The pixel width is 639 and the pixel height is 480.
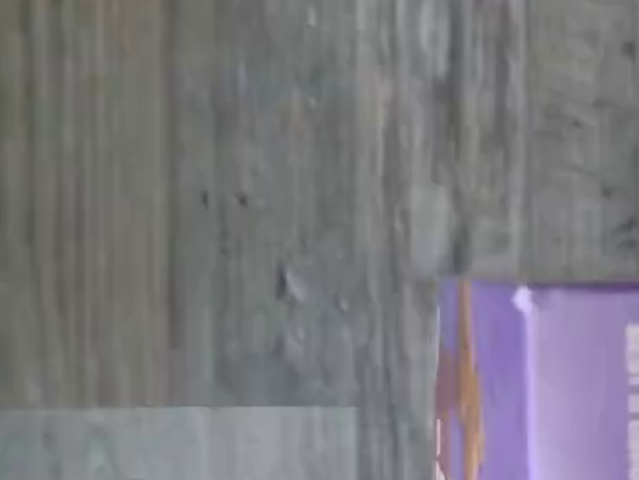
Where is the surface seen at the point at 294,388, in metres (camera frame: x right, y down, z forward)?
(-0.011, 0.064, 0.456)

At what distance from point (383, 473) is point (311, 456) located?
0.032m

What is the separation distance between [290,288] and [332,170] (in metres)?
0.054

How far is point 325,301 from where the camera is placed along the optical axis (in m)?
0.455

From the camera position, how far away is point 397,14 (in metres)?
0.453

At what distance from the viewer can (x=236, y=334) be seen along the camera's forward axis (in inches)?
18.05

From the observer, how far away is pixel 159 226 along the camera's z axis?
1.517ft

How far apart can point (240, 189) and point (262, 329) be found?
0.201ft

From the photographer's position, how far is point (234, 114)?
1.508 feet

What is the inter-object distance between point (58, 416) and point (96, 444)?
20mm

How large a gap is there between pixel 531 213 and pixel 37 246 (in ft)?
0.702

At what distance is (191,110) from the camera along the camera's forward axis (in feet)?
1.514

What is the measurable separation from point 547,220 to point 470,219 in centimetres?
3.3

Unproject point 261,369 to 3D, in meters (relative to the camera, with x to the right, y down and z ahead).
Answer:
(-0.025, 0.056, 0.457)

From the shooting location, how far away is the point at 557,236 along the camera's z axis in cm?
44.7

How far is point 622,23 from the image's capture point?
1.460 feet

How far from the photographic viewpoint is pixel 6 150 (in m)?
0.469

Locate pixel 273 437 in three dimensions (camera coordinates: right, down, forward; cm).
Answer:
(-2.0, 8.5, 45.7)
